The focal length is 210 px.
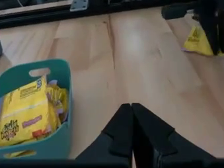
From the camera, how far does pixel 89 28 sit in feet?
1.776

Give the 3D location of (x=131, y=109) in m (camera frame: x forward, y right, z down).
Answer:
(0.097, 0.009, 0.011)

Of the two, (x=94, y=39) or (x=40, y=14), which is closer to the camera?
(x=94, y=39)

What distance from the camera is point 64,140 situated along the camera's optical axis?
240mm

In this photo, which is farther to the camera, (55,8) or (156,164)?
(55,8)

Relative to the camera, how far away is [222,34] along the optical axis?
0.364 meters

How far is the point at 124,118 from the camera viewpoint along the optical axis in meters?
0.087

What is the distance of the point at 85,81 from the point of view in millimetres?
372

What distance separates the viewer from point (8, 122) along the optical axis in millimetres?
252

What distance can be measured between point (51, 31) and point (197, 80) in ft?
1.278

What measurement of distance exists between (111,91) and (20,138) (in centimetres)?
15.6

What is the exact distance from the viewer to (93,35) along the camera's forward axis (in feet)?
1.665

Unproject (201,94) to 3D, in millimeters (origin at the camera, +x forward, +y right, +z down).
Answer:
(316, 131, 15)

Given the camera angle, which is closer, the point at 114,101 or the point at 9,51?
the point at 114,101

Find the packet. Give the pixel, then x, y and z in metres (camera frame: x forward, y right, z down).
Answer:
[195, 42], at (0.399, 0.156, -0.079)

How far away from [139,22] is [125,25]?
39 millimetres

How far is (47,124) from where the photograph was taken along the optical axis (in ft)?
0.780

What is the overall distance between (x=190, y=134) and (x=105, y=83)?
158 millimetres
